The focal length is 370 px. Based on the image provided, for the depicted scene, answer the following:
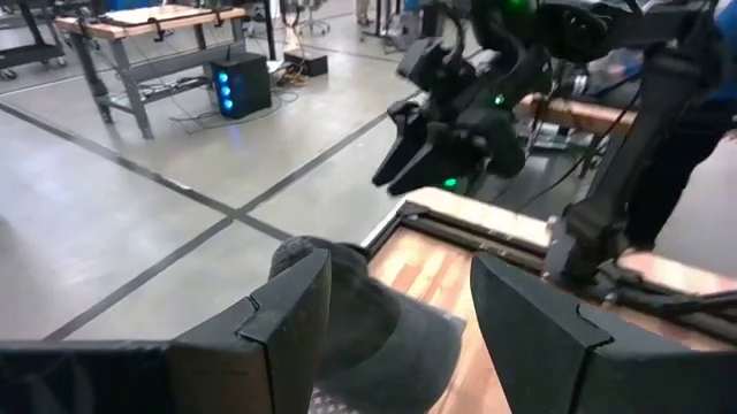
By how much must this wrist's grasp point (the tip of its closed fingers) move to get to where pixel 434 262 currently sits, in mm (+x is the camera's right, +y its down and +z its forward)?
(124, 91, 675)

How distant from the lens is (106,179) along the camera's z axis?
2699 millimetres

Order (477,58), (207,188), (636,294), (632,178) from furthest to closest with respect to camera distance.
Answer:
(207,188) > (636,294) > (632,178) > (477,58)

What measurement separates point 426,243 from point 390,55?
511.7cm

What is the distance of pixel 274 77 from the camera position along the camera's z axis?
4345mm

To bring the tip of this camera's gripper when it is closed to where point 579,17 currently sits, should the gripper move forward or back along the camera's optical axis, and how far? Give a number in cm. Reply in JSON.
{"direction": "forward", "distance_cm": 23.5}

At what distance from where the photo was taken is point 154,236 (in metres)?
2.210

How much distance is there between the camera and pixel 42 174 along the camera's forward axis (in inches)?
108.02

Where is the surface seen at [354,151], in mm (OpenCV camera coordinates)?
(-142, -511, 3232)

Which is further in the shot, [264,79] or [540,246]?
[264,79]

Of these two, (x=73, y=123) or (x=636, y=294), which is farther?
(x=73, y=123)

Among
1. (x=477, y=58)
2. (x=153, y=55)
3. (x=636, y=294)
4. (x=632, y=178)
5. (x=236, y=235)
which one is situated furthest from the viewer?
(x=153, y=55)

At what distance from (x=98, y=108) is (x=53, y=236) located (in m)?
1.884

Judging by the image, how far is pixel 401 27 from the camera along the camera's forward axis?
547.9cm

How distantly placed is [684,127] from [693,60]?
117mm

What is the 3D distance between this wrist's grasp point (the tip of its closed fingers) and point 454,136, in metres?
0.255

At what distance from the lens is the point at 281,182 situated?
2.756m

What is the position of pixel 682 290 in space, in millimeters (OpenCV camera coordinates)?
(591, 152, 699)

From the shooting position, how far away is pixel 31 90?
407.5 cm

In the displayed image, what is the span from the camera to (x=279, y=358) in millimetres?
64

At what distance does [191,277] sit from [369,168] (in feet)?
5.122

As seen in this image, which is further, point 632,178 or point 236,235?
point 236,235

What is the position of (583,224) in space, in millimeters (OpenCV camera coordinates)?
(375, 26, 654)

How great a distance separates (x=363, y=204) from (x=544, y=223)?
5.813 ft

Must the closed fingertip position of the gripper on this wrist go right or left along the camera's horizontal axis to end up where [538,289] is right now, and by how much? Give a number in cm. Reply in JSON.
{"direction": "right", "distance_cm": 2.6}

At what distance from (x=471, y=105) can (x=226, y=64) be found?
3562 millimetres

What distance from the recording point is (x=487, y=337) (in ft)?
0.310
